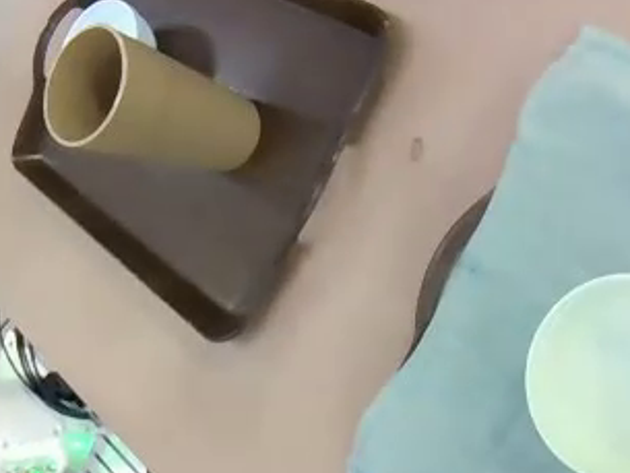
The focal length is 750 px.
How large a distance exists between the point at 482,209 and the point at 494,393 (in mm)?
117

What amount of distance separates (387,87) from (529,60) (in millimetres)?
110

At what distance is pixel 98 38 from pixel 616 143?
35.4 cm

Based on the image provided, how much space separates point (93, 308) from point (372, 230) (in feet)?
1.014

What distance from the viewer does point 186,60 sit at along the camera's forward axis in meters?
0.669

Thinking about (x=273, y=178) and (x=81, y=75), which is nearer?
(x=81, y=75)

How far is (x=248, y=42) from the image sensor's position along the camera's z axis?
628mm

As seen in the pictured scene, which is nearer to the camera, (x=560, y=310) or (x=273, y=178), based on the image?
(x=560, y=310)

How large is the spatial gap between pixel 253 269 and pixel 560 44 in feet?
0.955

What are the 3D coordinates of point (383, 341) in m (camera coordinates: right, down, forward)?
(0.049, 0.074, 0.528)

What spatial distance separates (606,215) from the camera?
0.440 meters

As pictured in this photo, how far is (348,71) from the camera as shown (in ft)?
1.864

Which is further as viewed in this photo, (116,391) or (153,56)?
(116,391)

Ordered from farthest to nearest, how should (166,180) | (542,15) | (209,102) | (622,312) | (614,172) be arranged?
(166,180) > (209,102) > (542,15) > (614,172) > (622,312)

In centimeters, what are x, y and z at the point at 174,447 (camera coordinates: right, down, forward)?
(-12.2, 18.2, 62.4)

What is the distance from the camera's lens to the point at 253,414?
1.910 feet

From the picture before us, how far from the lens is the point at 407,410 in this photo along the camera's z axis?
47.9 cm

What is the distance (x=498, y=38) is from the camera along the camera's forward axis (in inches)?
19.97

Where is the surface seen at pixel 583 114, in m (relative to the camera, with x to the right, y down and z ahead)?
(0.166, -0.079, 0.443)

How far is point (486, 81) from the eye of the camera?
1.670 feet

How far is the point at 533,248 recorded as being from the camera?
18.08 inches

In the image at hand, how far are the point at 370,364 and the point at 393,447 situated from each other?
0.069 metres

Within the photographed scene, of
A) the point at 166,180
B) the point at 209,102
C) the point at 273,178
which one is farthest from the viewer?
the point at 166,180
